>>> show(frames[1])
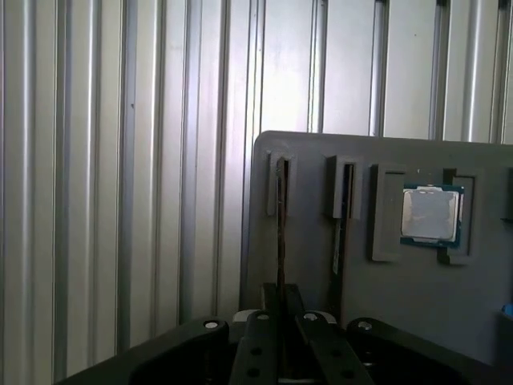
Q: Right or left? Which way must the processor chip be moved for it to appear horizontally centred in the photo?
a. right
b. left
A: b. left
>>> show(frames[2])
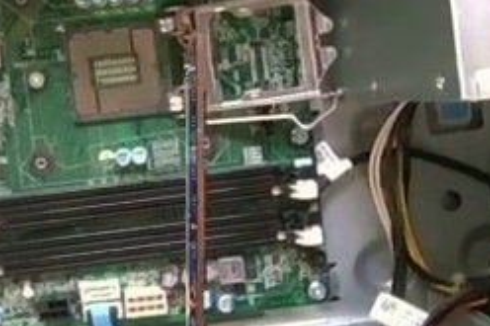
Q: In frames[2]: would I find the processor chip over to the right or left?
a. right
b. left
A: b. left
